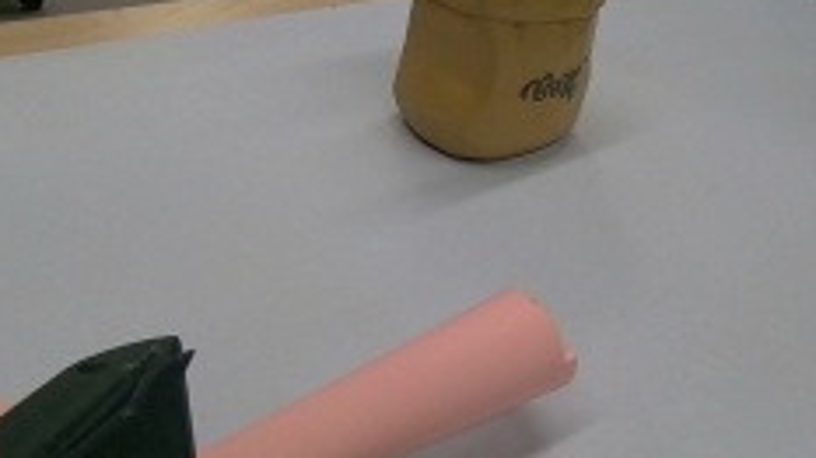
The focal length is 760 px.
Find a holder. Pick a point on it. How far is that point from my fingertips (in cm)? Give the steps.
Where the fingertips would meet: pixel (541, 369), depth ≈ 11.4 cm
Holder: pixel (502, 47), depth ≈ 29.0 cm
Ahead = object depth − fingertip depth = 29.0 − 11.4 = 17.6 cm
Right of the fingertips ≈ 0.0 cm
Down from the fingertips ≈ -11.1 cm
Total distance = √(ahead² + right² + down²) = √(17.6² + 0.0² + (-11.1)²) = 20.8 cm
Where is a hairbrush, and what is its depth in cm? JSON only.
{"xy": [365, 407], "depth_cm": 17.4}
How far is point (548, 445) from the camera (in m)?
0.207
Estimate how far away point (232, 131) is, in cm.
31.7
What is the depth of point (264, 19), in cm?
41.7
